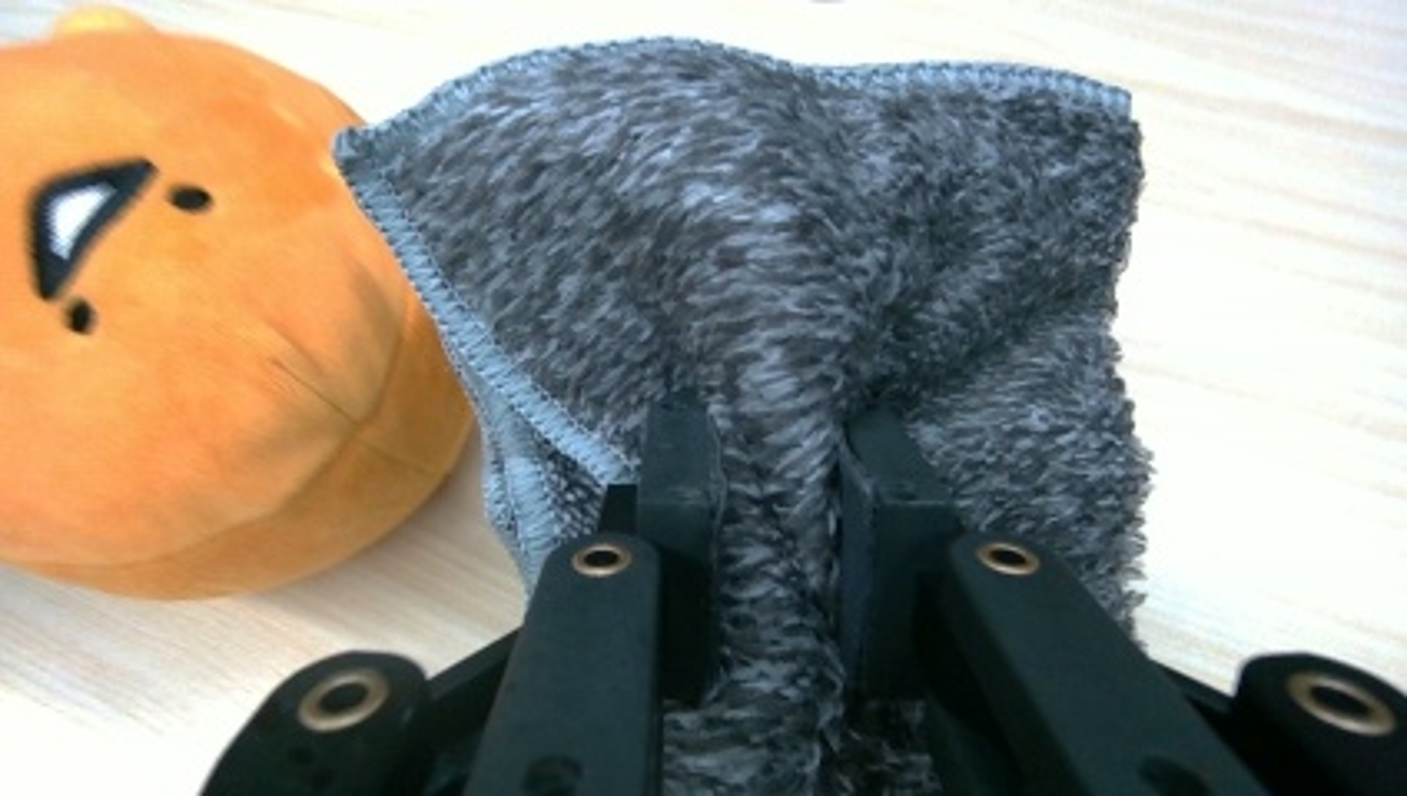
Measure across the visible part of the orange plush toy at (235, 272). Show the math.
Real span ≈ 12.6 cm
Opposite edges: (235, 48), (235, 592)
Apparent span = 592 - 48 = 544 px
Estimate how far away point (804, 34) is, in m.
0.300
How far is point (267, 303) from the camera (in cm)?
13.8
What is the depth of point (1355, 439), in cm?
19.3
